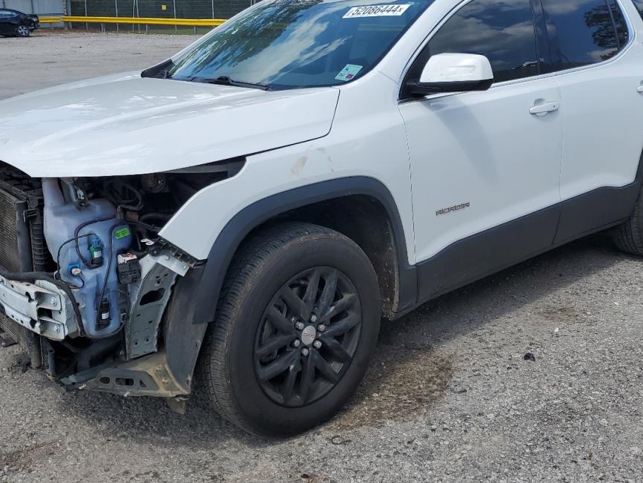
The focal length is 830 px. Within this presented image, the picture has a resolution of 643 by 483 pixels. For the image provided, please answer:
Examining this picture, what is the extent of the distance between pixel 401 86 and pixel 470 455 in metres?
1.61

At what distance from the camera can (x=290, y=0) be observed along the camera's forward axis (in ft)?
15.6

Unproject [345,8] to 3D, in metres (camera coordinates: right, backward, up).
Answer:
(0.13, -4.25, 1.21)

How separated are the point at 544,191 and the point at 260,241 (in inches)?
74.4

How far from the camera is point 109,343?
327 centimetres

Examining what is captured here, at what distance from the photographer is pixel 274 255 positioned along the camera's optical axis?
3.20m

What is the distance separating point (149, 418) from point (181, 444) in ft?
0.93

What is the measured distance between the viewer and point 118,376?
3.22 meters

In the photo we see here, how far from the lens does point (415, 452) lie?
3373 millimetres

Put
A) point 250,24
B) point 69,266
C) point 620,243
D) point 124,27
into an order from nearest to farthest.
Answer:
1. point 69,266
2. point 250,24
3. point 620,243
4. point 124,27

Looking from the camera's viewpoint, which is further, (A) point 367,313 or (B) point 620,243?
(B) point 620,243

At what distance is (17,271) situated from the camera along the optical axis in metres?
3.25

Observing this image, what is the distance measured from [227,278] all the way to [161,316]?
292 millimetres

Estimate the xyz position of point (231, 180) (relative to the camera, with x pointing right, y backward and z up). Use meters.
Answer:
(-0.33, -3.05, 0.22)

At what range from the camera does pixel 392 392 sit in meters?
3.87

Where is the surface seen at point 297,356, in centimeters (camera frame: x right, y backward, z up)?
(-10, -336, -46)

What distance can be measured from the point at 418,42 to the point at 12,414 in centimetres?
249

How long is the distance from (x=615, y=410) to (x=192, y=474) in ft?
6.06

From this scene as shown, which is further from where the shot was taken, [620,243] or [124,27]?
[124,27]

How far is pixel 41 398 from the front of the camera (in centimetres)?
388

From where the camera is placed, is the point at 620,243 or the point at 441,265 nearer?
the point at 441,265

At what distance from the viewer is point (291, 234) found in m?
3.31

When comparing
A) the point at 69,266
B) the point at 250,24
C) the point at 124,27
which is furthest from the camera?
the point at 124,27
